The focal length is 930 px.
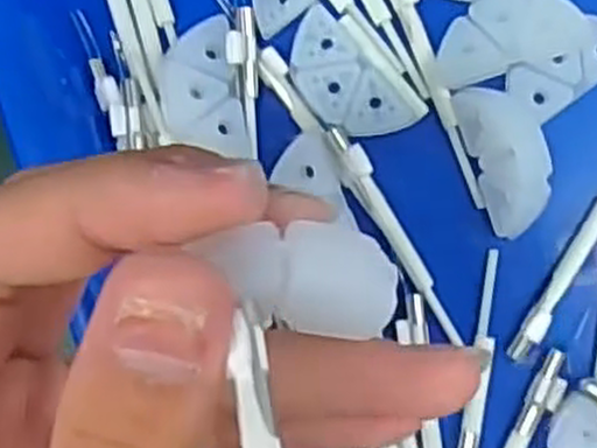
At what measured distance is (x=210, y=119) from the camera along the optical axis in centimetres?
24.1

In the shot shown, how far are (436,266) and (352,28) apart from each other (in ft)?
0.22

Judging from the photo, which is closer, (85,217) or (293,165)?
(85,217)

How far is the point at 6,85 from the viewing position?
234 mm

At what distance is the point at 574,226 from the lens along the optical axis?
0.784 ft

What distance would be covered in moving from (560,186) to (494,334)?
1.66 inches

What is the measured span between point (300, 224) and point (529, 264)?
4.96 inches

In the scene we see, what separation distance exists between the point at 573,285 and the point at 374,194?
0.185 ft

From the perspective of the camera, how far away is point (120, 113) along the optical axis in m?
0.24

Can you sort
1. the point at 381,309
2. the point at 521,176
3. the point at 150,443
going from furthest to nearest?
1. the point at 521,176
2. the point at 381,309
3. the point at 150,443

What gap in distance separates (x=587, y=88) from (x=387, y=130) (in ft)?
0.17

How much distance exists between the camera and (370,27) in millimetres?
244

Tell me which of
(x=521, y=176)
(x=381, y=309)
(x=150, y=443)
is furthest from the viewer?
(x=521, y=176)

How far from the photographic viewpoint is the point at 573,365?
0.783 feet

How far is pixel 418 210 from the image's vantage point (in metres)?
0.24

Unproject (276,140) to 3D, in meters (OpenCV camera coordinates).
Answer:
(-0.006, -0.022, 0.244)

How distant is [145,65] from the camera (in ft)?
0.81

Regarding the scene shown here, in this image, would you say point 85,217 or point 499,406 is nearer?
point 85,217

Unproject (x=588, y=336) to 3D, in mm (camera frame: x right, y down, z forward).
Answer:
(75, 29, 239)

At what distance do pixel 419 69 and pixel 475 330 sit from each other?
0.229 ft

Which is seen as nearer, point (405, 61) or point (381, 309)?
point (381, 309)

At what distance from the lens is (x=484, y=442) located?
242 mm

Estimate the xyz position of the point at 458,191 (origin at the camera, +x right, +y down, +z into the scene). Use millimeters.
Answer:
(42, -8, 243)
